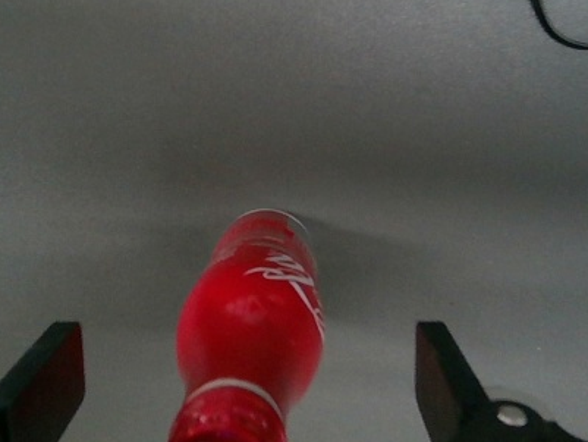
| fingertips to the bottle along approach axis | 8 mm |
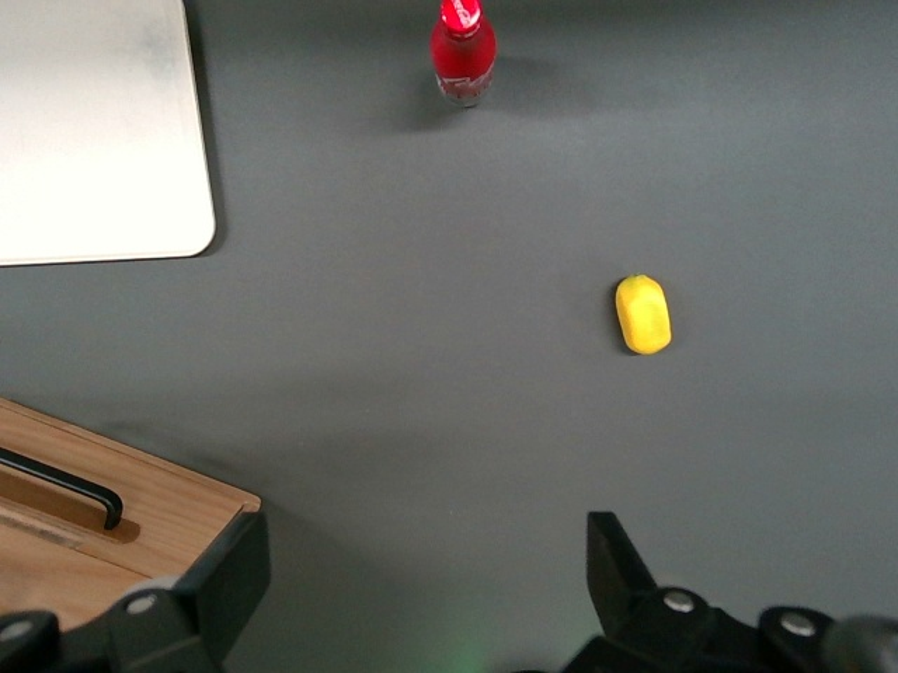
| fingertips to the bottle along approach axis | 255 mm |
